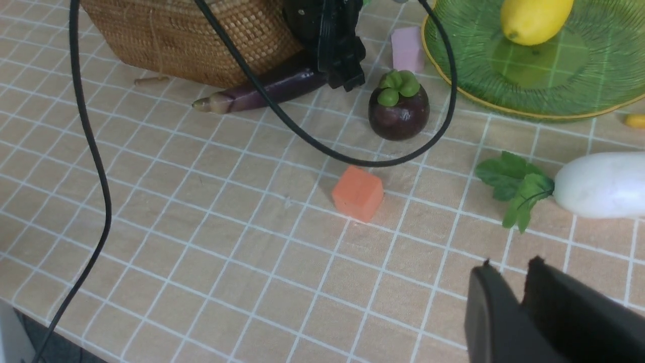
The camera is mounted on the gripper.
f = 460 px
Range to the basket at (x=159, y=36) in centimeters? Round it.

52

Quick one: depth of the orange cube at (x=357, y=193) in centimeters? Round it.

42

Could you tell me the width of the orange cube at (x=357, y=193) in centimeters? Round it.

5

